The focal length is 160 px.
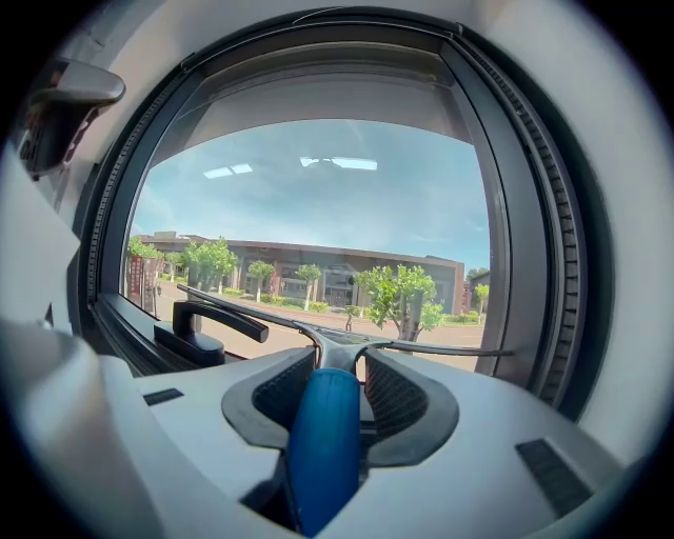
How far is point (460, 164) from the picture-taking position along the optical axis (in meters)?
0.265

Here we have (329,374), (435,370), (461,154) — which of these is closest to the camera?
(435,370)

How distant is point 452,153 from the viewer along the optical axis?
26.6 cm

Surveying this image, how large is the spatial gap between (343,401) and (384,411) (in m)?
0.025

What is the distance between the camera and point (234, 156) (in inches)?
14.08

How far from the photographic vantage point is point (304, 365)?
85 mm

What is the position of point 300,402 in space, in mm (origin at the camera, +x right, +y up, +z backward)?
(-23, -75, -74)

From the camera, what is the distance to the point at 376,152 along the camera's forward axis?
29.7 centimetres

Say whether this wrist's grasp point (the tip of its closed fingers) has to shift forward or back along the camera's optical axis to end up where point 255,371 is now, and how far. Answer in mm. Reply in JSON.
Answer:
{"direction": "back", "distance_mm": 48}

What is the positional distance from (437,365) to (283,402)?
0.079 m

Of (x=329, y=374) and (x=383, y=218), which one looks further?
(x=383, y=218)

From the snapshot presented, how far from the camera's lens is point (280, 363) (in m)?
0.070

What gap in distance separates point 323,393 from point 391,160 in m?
0.391

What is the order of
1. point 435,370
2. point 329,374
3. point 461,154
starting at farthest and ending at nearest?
point 461,154 → point 329,374 → point 435,370

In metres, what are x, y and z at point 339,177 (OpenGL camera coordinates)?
(-0.003, 0.200, -0.311)

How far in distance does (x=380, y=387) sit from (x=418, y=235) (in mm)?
280

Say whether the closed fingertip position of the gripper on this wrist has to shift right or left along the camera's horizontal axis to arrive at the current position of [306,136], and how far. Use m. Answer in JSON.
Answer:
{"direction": "left", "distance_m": 0.078}

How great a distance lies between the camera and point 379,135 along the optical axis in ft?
0.961

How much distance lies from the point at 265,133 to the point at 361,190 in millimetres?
337

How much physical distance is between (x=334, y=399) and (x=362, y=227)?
28.0cm

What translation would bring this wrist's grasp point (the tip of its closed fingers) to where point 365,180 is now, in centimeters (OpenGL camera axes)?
(5.9, 24.0, -19.5)

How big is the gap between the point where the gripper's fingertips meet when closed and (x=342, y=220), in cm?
25.3

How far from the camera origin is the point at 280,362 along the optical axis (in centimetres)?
7.0

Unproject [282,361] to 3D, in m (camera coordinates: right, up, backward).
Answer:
(-0.029, -0.046, -0.072)

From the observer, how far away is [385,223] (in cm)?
29.5
